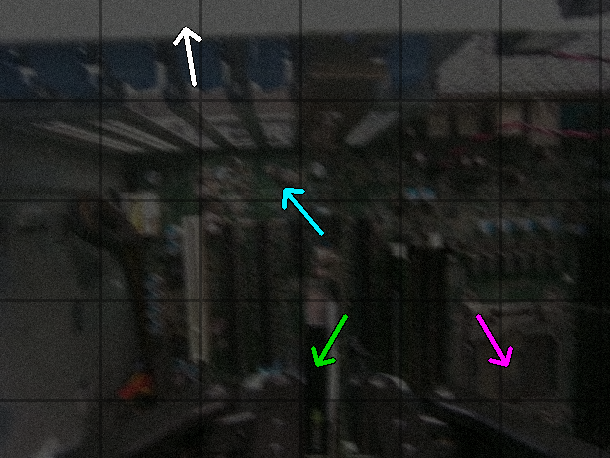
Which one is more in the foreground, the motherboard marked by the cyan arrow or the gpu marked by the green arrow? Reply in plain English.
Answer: The gpu is nearer the lens.
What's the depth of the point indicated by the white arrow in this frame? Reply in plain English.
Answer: Looks like 81 millimetres.
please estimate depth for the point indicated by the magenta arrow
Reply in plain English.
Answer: I'd say 244 millimetres.
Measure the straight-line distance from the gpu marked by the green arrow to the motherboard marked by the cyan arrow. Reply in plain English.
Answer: I'd say 132 millimetres.
